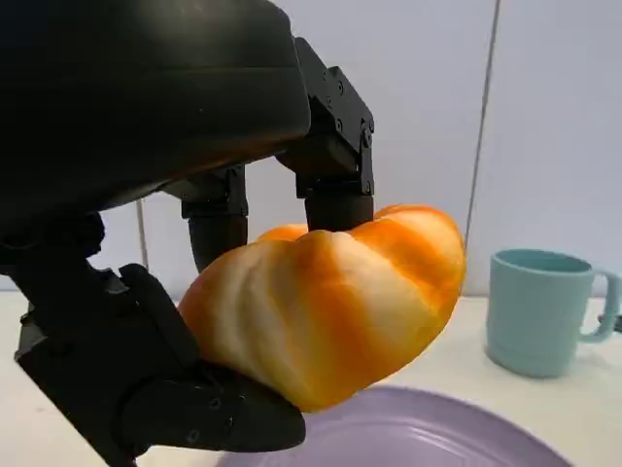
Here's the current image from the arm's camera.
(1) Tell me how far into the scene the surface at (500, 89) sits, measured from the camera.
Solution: 0.406 m.
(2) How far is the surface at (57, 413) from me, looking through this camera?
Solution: 0.277 m.
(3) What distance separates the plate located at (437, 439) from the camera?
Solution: 0.244 m.
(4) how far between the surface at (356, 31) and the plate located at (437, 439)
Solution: 0.372 m.
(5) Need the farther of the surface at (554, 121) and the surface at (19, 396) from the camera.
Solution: The surface at (554, 121).
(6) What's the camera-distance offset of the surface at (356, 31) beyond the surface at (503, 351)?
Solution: 0.051 m.
